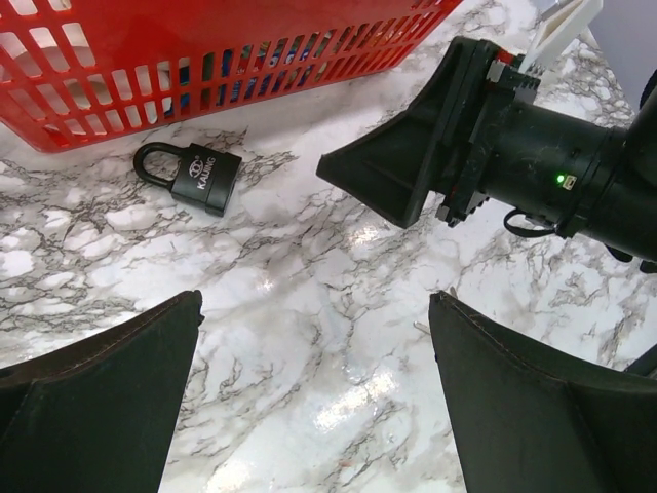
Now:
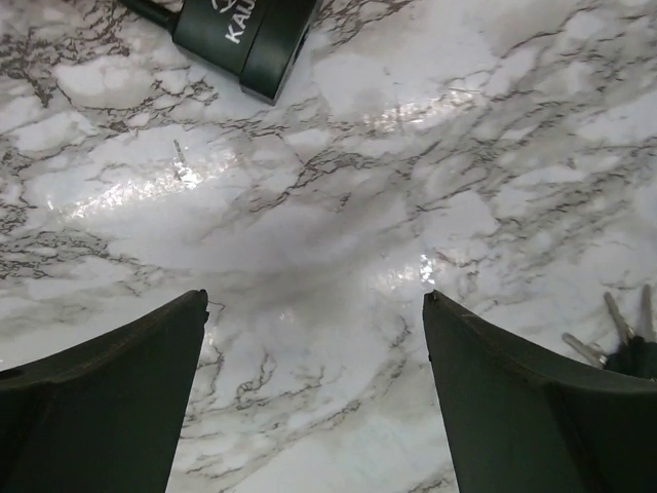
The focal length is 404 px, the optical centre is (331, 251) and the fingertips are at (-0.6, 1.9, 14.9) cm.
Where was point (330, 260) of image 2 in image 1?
[264, 296]
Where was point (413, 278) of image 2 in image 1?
[314, 300]
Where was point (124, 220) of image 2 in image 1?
[144, 288]
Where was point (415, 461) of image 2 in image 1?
[345, 424]
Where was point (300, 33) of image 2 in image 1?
[232, 181]
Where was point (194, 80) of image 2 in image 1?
[179, 211]
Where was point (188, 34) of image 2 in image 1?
[178, 188]
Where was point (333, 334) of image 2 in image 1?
[274, 340]
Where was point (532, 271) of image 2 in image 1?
[383, 287]
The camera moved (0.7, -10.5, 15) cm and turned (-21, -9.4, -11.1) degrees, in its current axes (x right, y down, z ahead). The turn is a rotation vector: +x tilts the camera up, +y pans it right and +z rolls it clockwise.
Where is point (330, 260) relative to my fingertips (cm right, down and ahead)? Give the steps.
Same point in image 1: (264, 296)
Lens distortion: small
With the camera's turn undone = (264, 296) rotated by (21, 9.4, 11.1) degrees = (337, 139)
Parallax in y = 139 - 260 = -121 px
Pixels from centre = 139 - 251 = -112 px
Depth = (focal length · move down - pixels from centre · move ahead) / parallax = (404 · (-10.5) - (-112) · 15) / (-121) = (-4242 - (-1680)) / (-121) = -2562 / (-121) = 21.2 cm
Right of the camera = (x - centre x) · depth / focal length = (330 - 331) · 21.2 / 404 = -0.1 cm
Down from the camera = (y - centre y) · depth / focal length = (260 - 251) · 21.2 / 404 = 0.5 cm
Offset = (right, down, depth) - fingertips = (-0.1, 0.5, 21.2) - (-0.6, 1.9, 14.9) = (0.5, -1.4, 6.3) cm
Would the fingertips close on that exact spot? no
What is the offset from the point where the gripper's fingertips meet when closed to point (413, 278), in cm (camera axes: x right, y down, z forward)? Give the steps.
Same point in image 1: (314, 300)
Lens distortion: small
With the camera's turn undone = (314, 300) rotated by (21, 9.4, 11.1) degrees = (387, 152)
Parallax in y = 152 - 278 = -126 px
Pixels from centre = 152 - 251 = -99 px
Depth = (focal length · move down - pixels from centre · move ahead) / parallax = (404 · (-10.5) - (-99) · 15) / (-126) = (-4242 - (-1485)) / (-126) = -2757 / (-126) = 21.9 cm
Right of the camera = (x - centre x) · depth / focal length = (413 - 331) · 21.9 / 404 = 4.4 cm
Down from the camera = (y - centre y) · depth / focal length = (278 - 251) · 21.9 / 404 = 1.5 cm
Offset = (right, down, depth) - fingertips = (4.4, 1.5, 21.9) - (-0.6, 1.9, 14.9) = (5.0, -0.4, 7.0) cm
Would the fingertips close on that exact spot? no
